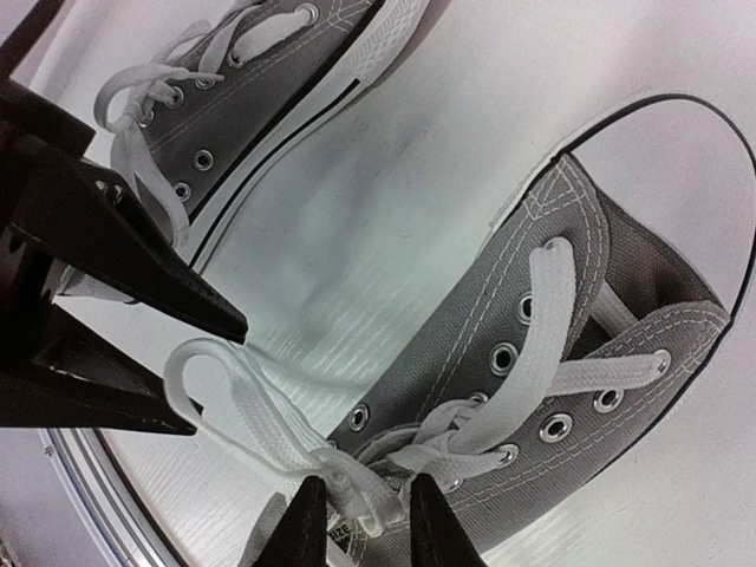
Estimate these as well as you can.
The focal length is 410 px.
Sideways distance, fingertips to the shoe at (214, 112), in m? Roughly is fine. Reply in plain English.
To line the gripper up with the shoe at (214, 112), it needs to move 0.07 m to the left.
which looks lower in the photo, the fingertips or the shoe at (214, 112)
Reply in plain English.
The fingertips are lower in the photo.
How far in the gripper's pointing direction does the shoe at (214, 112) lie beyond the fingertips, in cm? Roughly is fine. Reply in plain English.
In the pointing direction, the distance still to close between the jaws and the shoe at (214, 112) is 10 cm.
